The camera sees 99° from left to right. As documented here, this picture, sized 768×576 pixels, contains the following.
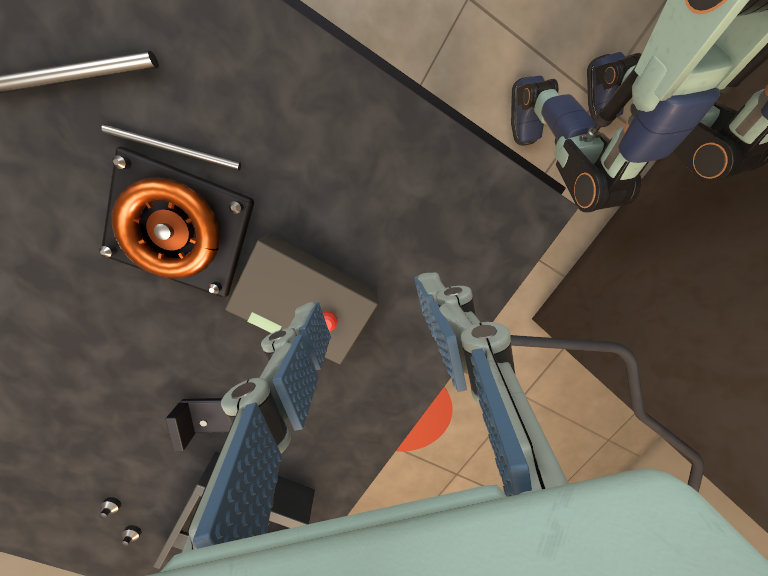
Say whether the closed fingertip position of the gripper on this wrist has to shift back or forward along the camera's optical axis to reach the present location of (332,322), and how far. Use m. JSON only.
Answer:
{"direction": "forward", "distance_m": 0.228}

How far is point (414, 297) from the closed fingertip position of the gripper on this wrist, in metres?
0.293

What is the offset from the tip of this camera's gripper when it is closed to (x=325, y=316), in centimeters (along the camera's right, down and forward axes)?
(-6.4, 1.6, 22.7)

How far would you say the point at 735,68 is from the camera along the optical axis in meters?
0.475

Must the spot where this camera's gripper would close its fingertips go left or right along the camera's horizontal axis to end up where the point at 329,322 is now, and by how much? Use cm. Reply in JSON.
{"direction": "left", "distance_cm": 5.9}

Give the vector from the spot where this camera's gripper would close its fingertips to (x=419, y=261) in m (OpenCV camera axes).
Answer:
(0.054, -0.054, 0.272)

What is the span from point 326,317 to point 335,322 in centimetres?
1.3

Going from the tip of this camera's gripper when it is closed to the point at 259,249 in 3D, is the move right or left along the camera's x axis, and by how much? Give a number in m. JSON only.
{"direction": "left", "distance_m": 0.137}

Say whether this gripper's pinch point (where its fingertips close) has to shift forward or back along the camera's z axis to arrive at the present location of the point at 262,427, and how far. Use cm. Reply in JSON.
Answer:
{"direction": "back", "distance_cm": 6.3}

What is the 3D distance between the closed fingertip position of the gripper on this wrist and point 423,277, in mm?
37

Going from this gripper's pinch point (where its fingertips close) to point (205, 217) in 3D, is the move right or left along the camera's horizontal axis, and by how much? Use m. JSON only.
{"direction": "left", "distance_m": 0.198}

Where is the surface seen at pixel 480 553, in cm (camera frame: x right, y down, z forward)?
(1.1, 2.9, 3.6)

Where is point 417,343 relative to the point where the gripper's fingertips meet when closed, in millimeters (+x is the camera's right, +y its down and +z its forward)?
(56, 63, 313)

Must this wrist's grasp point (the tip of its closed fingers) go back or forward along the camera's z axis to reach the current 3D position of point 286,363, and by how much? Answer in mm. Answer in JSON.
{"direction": "back", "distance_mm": 43}

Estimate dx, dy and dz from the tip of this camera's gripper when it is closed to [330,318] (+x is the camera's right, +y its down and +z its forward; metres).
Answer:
(-0.058, 0.019, 0.228)

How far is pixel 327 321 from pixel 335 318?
1.1 cm

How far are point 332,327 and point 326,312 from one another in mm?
20

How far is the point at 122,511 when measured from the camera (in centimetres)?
57.0

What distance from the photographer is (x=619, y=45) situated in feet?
3.242

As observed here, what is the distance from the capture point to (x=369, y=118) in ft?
1.255
